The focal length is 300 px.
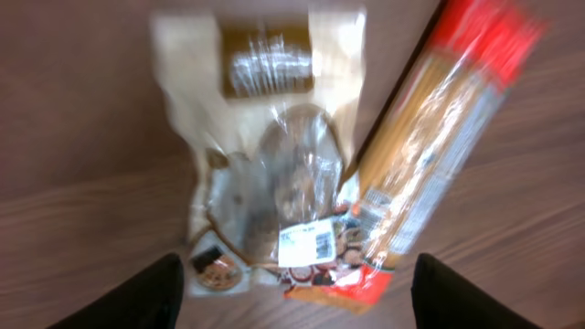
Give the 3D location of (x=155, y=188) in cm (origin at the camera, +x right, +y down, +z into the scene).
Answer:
(-12.4, 2.1, 26.5)

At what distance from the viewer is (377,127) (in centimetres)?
27.9

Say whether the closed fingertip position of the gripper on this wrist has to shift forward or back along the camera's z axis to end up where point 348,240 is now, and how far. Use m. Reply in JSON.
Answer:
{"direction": "forward", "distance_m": 0.168}

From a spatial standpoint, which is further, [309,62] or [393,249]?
[393,249]

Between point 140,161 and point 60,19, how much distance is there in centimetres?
12.0

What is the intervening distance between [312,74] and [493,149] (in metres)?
0.21

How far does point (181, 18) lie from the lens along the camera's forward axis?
233 mm

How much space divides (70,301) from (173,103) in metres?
0.22

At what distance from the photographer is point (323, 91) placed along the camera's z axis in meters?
0.26

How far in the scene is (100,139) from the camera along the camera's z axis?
247 millimetres

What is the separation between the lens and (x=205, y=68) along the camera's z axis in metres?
0.24

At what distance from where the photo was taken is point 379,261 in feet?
0.91

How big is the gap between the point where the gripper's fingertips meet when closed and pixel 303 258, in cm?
17.0

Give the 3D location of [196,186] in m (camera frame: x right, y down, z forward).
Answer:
(-0.089, 0.020, 0.270)

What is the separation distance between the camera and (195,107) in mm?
252

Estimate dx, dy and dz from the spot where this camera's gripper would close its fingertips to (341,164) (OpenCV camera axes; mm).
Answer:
(43, -35, 170)

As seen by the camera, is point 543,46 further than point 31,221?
Yes

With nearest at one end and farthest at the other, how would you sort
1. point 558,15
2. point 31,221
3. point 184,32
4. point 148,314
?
point 148,314, point 184,32, point 31,221, point 558,15

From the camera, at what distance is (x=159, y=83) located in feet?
0.80

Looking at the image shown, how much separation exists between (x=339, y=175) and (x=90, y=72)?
221 millimetres

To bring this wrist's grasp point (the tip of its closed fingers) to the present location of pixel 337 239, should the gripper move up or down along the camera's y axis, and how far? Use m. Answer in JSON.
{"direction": "down", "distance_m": 0.032}

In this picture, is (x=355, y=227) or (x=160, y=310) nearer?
(x=160, y=310)

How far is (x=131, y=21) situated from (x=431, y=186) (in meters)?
0.28

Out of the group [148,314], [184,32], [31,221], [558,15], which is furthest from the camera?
[558,15]

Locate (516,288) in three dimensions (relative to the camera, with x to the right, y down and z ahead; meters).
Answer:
(0.276, 0.153, 0.363)

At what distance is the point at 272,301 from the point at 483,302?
0.28 meters

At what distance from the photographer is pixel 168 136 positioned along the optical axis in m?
0.26
